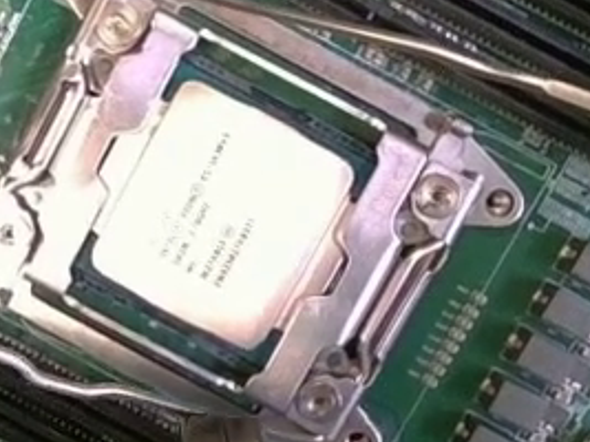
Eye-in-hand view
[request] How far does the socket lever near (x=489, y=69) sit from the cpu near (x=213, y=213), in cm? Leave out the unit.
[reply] 5.9
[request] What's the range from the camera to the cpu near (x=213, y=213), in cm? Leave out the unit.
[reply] 16.5
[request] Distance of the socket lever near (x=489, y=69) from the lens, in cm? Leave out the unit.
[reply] 17.3
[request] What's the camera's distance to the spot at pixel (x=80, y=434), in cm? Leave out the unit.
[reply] 17.3
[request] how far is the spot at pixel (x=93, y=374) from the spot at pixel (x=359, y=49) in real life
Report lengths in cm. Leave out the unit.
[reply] 8.3
